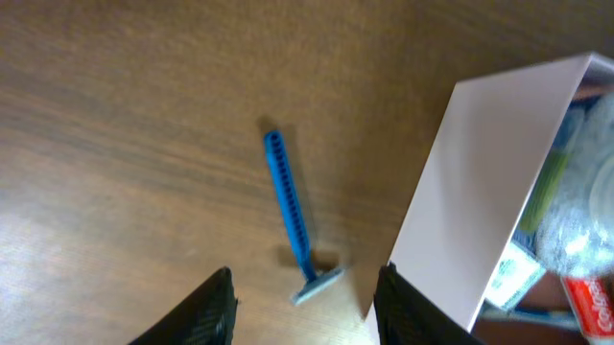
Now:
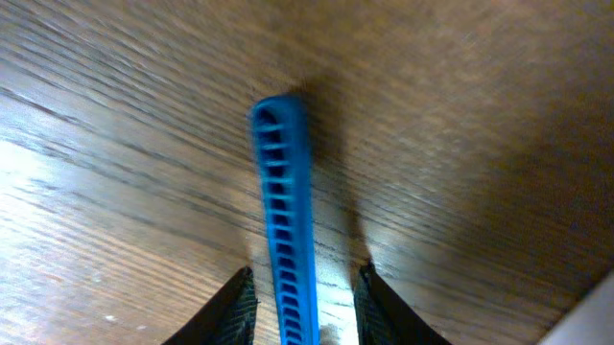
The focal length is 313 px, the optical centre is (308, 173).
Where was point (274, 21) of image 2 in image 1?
[253, 111]
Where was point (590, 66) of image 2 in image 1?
[371, 110]
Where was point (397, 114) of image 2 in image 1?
[304, 138]
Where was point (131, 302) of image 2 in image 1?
[202, 241]
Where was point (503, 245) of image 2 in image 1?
[364, 187]
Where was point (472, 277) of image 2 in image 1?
[355, 204]
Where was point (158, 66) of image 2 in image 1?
[212, 133]
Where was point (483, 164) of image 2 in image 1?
[343, 152]
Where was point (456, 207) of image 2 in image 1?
[338, 172]
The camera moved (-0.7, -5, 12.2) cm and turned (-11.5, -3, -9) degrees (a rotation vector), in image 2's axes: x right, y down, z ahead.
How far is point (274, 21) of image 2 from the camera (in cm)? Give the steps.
In image 1: (253, 111)
Lens distortion: small
With the camera's turn undone = (253, 111) rotated by (11.5, 3, 9) degrees = (283, 36)
Parallax in y = 36 - 21 = 15 px
Pixels from centre = 36 - 173 = -137 px
Depth = (focal length * move down - pixels from centre * move ahead) / parallax = (313 * (-5) - (-137) * 12.2) / 15 = (-1565 - (-1671.4)) / 15 = 106.4 / 15 = 7.1 cm
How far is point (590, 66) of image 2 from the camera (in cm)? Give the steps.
In image 1: (371, 110)
Lens distortion: small
With the camera's turn undone = (371, 110) rotated by (11.5, 3, 9) degrees = (408, 53)
Parallax in x = 408 - 590 = -182 px
Pixels from centre = 408 - 308 = 100 px
Depth = (focal length * move right - pixels from centre * move ahead) / parallax = (313 * (-0.7) - 100 * 12.2) / (-182) = (-219.1 - 1220) / (-182) = -1439.1 / (-182) = 7.9 cm
